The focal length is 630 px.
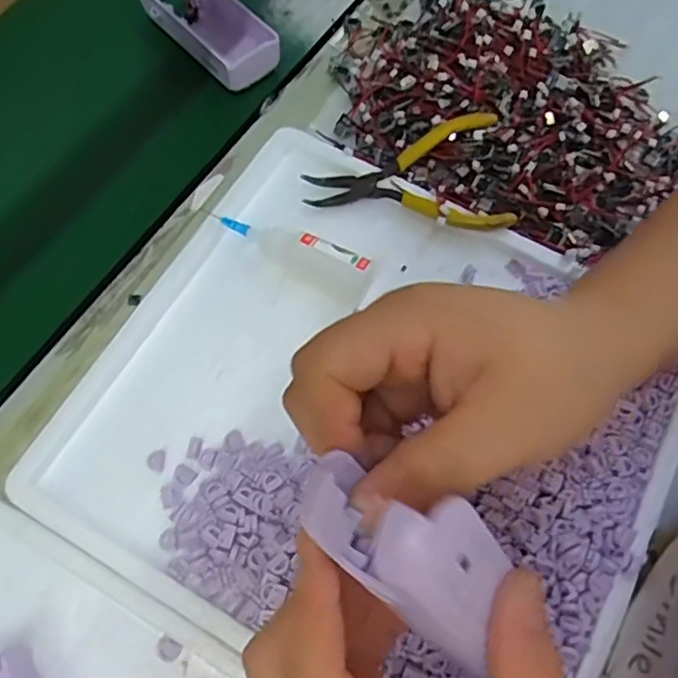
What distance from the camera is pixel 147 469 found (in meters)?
0.307

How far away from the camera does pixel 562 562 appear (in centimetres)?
28.2

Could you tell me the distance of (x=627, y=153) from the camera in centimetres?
38.8

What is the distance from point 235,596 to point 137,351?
13.3 centimetres

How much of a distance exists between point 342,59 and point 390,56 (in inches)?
1.44

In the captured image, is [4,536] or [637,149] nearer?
[4,536]

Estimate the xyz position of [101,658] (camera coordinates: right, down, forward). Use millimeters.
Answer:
(-104, 140, 275)

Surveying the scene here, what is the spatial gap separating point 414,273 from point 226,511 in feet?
0.531

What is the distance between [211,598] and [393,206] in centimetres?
22.5

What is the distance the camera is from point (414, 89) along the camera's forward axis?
38.7cm

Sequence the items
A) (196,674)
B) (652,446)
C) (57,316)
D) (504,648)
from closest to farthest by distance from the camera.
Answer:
1. (504,648)
2. (196,674)
3. (652,446)
4. (57,316)

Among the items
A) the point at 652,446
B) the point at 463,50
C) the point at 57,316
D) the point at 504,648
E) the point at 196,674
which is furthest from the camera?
the point at 57,316

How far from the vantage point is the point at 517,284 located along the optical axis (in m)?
0.353

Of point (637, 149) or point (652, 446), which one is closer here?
point (652, 446)

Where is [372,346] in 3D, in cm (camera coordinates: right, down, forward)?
(1.0, 0.2, 18.4)

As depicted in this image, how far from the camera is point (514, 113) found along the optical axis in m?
0.374

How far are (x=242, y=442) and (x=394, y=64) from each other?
10.19 inches

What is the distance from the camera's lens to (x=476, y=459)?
0.583 feet

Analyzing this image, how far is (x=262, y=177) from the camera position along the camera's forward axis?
36.4cm

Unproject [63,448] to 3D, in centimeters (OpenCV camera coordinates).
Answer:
(-13.5, 5.4, 30.9)

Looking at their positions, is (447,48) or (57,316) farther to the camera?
(57,316)

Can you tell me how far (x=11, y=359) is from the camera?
62.1 cm

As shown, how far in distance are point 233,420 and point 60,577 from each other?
0.342 ft
